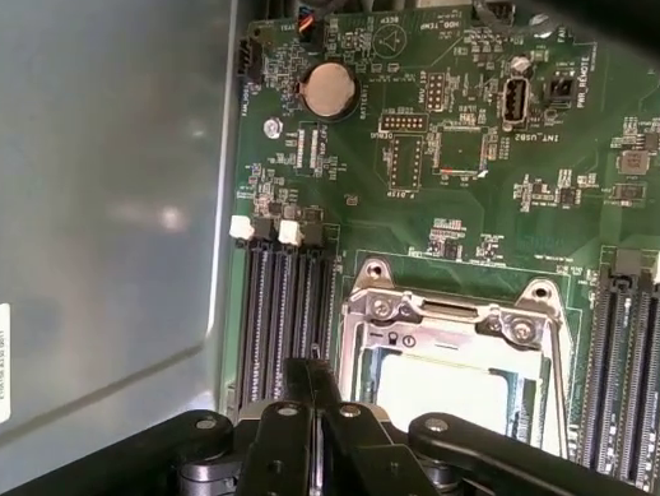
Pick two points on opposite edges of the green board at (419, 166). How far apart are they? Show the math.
True size: about 15.1 cm
Edge pixels: (242, 93), (653, 263)
Size in the image = sqrt((653 - 242)^2 + (263 - 93)^2) = 445 px
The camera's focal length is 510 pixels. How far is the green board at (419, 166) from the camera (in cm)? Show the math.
Distance from the camera = focal length * true size / size in the image = 510 * 15.1 / 445 = 17.3 cm
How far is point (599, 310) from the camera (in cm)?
15.7
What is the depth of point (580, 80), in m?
0.16
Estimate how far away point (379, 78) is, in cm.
18.4
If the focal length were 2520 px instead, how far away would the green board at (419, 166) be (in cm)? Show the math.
Distance from the camera = focal length * true size / size in the image = 2520 * 15.1 / 445 = 85.5 cm
